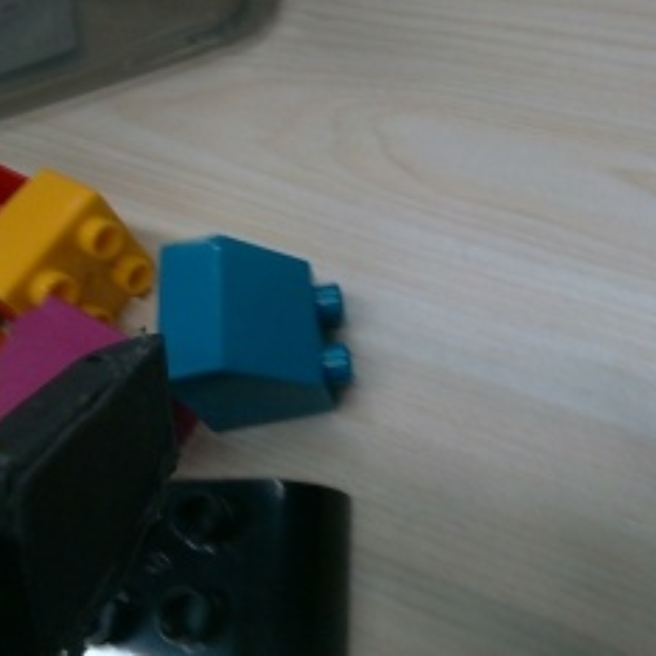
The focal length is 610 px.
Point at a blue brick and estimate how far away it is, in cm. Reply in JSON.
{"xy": [248, 315], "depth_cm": 12.2}
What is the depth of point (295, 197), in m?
0.172
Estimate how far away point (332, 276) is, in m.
0.158
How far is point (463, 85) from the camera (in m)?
0.185
